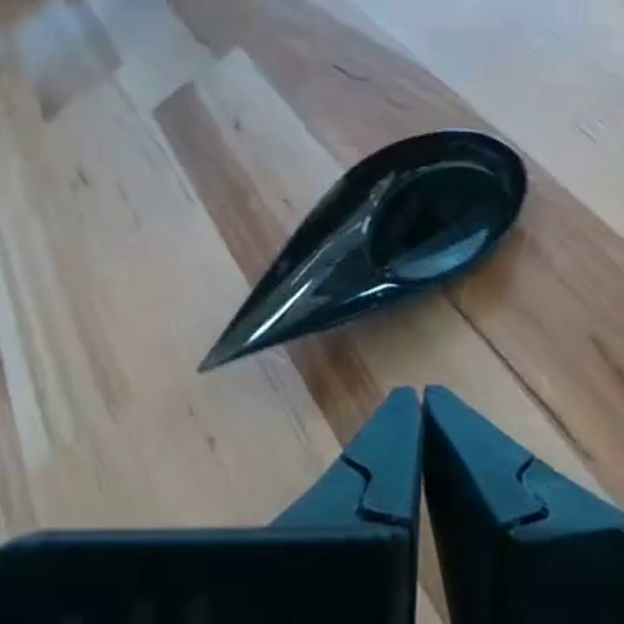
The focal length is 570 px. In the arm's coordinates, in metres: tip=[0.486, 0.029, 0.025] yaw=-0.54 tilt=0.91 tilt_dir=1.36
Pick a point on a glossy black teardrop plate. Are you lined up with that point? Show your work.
Glossy black teardrop plate: at (378, 240)
Spot straight below the gripper: (464, 445)
Gap right in the picture ≈ -0.016 m
Gap up in the picture ≈ 0.054 m
Picture right, in the arm's axes = (cos(yaw), sin(yaw)) = (cos(-0.54), sin(-0.54)) = (0.858, -0.514)
Picture up, in the arm's axes = (-sin(yaw), cos(yaw)) = (0.514, 0.858)
Move = gap right × picture right + gap up × picture up = -0.016 × (0.858, -0.514) + 0.054 × (0.514, 0.858) = (0.014, 0.055) m
New position = tip + move = (0.486, 0.029) + (0.014, 0.055) = (0.500, 0.084) m
Length of the move = √(0.014² + 0.055²) = 0.057 m
Lined up (within 0.02 m)? 0.057 ≥ 0.02, so no
